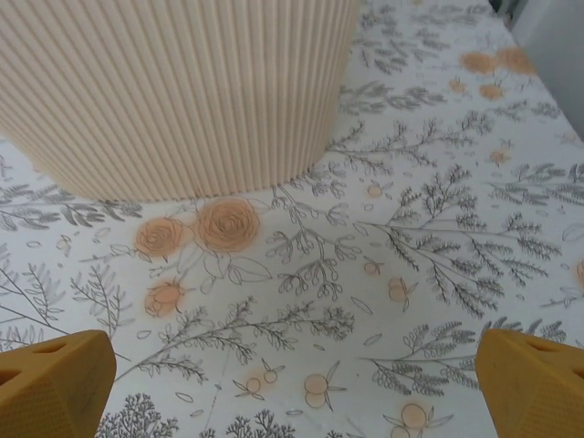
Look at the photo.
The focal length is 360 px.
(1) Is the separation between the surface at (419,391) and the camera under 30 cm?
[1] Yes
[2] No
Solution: 1
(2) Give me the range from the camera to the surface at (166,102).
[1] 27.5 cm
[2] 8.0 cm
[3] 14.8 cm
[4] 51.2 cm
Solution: 3
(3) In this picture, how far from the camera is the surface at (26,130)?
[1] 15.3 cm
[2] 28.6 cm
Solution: 1
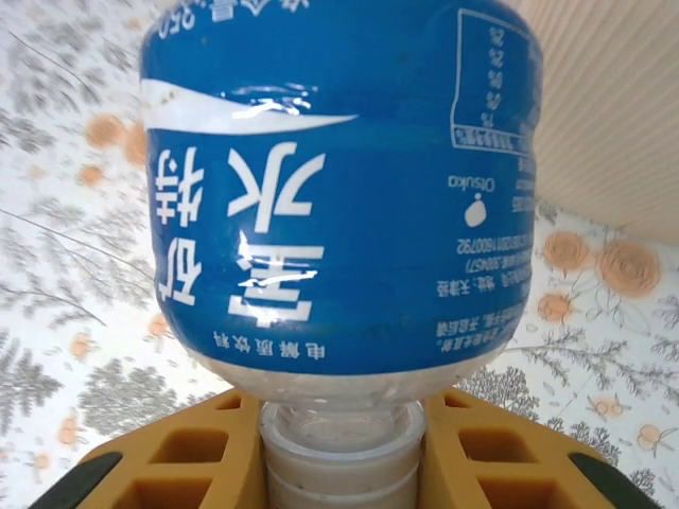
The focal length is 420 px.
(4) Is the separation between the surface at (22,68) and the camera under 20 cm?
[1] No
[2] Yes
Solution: 1
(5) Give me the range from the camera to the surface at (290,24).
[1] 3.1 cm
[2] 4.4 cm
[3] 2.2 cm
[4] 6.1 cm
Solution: 2
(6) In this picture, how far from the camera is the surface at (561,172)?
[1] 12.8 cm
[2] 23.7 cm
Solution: 2
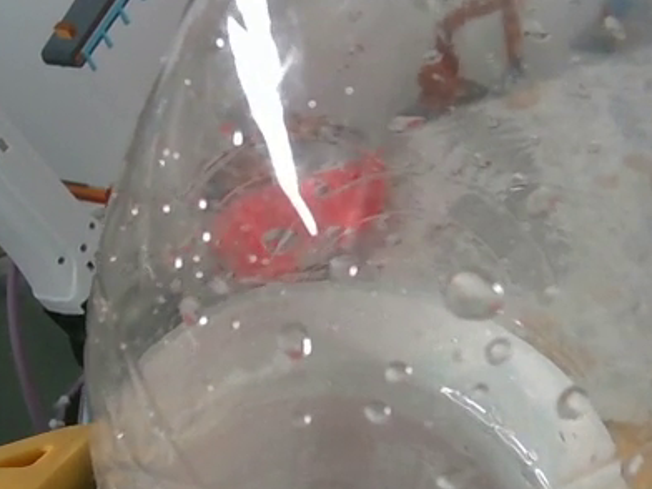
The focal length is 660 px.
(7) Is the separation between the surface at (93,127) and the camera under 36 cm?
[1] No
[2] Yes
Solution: 1
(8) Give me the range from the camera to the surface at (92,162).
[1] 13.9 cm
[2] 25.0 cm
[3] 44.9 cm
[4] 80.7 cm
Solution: 4
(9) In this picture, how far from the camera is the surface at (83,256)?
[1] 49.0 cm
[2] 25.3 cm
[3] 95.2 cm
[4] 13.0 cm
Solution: 1
